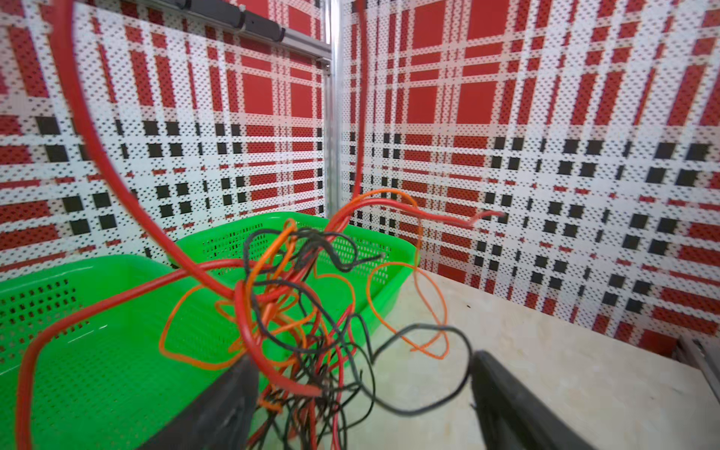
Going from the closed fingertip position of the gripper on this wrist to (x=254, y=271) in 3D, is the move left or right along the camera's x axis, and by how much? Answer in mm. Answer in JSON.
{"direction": "left", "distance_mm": 37}

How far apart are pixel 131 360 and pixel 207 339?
0.115 meters

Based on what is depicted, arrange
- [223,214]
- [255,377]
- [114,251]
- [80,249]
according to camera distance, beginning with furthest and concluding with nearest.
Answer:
[223,214], [114,251], [80,249], [255,377]

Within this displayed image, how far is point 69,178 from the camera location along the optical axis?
362 millimetres

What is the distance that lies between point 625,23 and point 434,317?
19.47 inches

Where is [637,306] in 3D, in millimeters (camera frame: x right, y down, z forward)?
(461, 133, 428)

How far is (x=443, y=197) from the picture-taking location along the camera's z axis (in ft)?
1.903

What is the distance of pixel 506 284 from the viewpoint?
1.778 feet

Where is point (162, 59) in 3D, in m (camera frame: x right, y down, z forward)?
(-0.327, -0.246, 0.407)

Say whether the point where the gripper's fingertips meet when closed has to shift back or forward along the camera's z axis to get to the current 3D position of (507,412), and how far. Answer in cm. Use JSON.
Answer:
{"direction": "back", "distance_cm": 2.3}

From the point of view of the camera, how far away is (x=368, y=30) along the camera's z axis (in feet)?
1.950

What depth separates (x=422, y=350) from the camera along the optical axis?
0.358 meters

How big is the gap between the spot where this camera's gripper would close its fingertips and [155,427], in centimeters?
29.6

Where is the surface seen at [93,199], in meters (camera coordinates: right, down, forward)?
(-0.415, -0.032, 0.387)

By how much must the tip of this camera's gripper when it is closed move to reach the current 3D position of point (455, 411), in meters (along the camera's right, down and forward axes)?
(0.102, 0.147, 0.189)

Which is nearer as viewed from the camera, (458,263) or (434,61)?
(434,61)

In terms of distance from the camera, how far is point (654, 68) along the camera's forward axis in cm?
35.9

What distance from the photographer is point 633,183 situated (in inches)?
15.64

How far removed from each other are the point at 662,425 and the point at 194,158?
0.753m

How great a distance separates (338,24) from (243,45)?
25.4 cm

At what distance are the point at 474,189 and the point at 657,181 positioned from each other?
0.856 feet

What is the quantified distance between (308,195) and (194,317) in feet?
1.472

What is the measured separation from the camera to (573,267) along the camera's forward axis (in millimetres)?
467

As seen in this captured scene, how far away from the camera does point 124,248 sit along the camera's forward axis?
16.97 inches

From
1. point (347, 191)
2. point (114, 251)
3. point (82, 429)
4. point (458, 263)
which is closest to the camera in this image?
point (82, 429)

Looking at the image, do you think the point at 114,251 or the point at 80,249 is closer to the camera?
the point at 80,249

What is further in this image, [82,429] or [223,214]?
[223,214]
